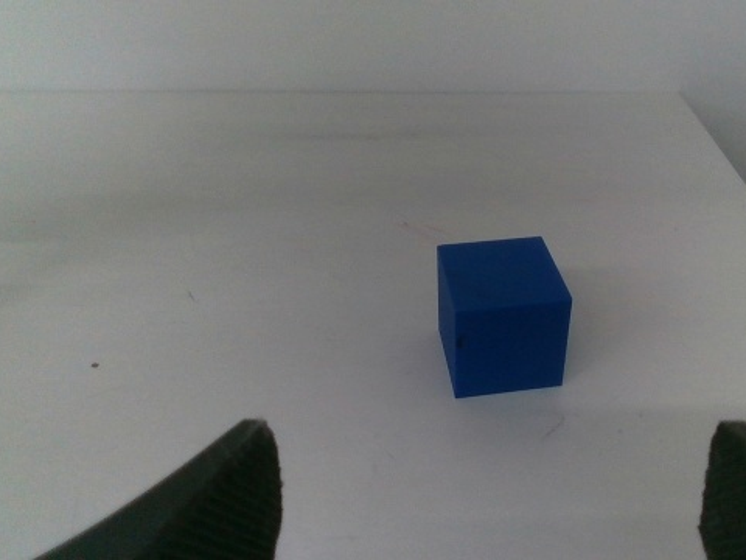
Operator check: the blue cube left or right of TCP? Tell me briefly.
From what I can see, right.
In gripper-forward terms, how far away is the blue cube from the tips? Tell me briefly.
That'd be 16.8 centimetres.
